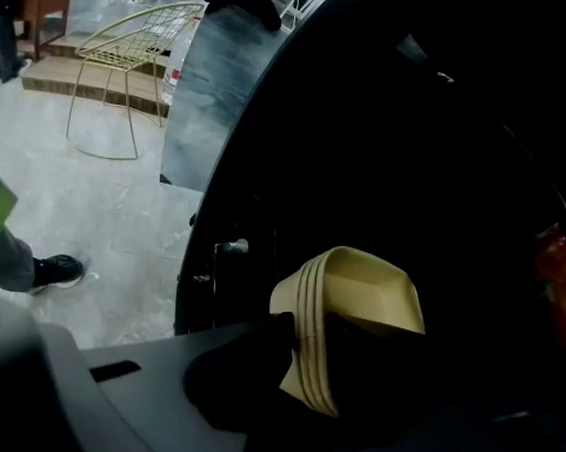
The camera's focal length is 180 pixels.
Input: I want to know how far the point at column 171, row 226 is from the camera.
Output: 76.5 cm
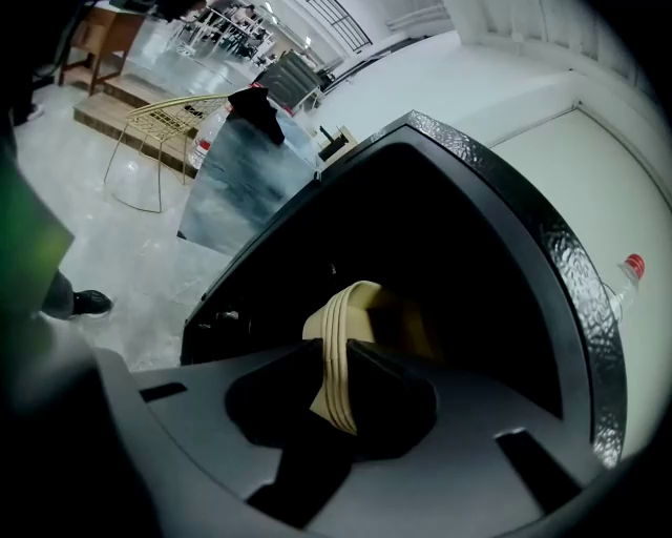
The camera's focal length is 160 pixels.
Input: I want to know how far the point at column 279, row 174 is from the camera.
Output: 56.8 cm
